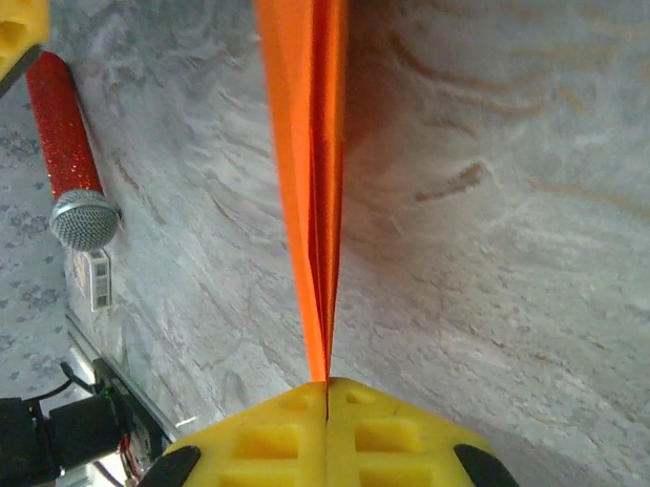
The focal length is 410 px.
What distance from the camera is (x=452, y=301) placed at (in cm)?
12.2

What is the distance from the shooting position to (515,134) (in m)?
0.10

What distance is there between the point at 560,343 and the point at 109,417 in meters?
0.44

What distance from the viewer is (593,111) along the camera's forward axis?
0.09m

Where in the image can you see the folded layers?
[311,151]

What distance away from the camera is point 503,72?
0.10 meters

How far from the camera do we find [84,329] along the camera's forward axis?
0.56 meters

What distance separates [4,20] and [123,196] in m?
0.26

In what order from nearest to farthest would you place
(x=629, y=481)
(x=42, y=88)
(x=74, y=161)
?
1. (x=629, y=481)
2. (x=74, y=161)
3. (x=42, y=88)

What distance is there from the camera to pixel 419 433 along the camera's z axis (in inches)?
2.67

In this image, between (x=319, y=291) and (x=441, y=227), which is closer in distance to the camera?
(x=319, y=291)

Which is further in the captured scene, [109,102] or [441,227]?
[109,102]

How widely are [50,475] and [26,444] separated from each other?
1.43 inches

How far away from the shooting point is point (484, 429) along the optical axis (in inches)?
4.68

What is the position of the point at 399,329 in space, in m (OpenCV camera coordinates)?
(0.025, 0.029, 0.138)

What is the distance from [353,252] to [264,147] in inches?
2.70

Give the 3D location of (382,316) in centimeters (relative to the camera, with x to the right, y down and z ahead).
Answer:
(2.0, 2.6, 14.3)

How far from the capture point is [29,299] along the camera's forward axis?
2.047 ft
